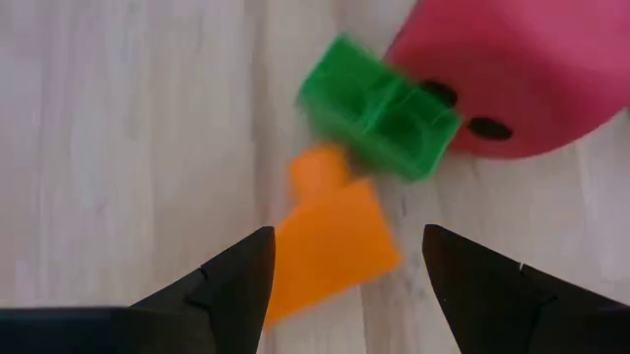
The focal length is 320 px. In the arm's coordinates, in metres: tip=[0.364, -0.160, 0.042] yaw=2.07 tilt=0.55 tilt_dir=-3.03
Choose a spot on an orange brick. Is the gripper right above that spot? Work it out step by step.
Orange brick: pixel (330, 231)
Going straight down, the gripper lands at: (341, 235)
Gap right in the picture ~ -0.004 m
Gap up in the picture ~ 0.001 m
Picture right, in the arm's axes = (cos(yaw), sin(yaw)) = (cos(2.07), sin(2.07)) = (-0.479, 0.878)
Picture up, in the arm's axes = (-sin(yaw), cos(yaw)) = (-0.878, -0.479)
Move = gap right * picture right + gap up * picture up = -0.004 * (-0.479, 0.878) + 0.001 * (-0.878, -0.479) = (0.001, -0.004) m
Goal = tip + move = (0.364, -0.160) + (0.001, -0.004) = (0.365, -0.164) m
Distance to move = sqrt(0.001**2 + (-0.004)**2) = 0.004 m
Lined up (within 0.02 m)? 0.004 < 0.02, so yes
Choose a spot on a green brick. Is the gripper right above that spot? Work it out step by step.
Green brick: pixel (379, 106)
Going straight down, the gripper lands at: (341, 235)
Gap right in the picture ~ 0.015 m
Gap up in the picture ~ 0.048 m
Picture right, in the arm's axes = (cos(yaw), sin(yaw)) = (cos(2.07), sin(2.07)) = (-0.479, 0.878)
Picture up, in the arm's axes = (-sin(yaw), cos(yaw)) = (-0.878, -0.479)
Move = gap right * picture right + gap up * picture up = 0.015 * (-0.479, 0.878) + 0.048 * (-0.878, -0.479) = (-0.049, -0.010) m
Goal = tip + move = (0.364, -0.160) + (-0.049, -0.010) = (0.315, -0.170) m
Distance to move = sqrt((-0.049)**2 + (-0.010)**2) = 0.050 m
Lined up (within 0.02 m)? 0.050 >= 0.02, so no
